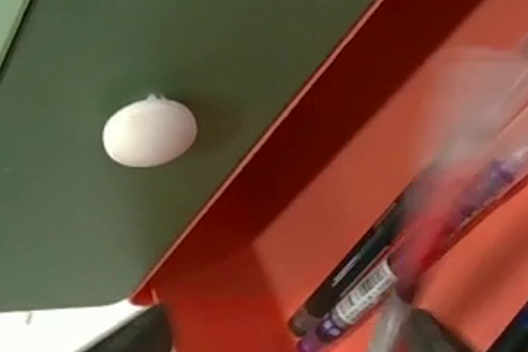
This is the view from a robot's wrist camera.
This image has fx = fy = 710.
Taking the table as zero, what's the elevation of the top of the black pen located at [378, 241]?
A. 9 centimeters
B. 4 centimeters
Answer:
A
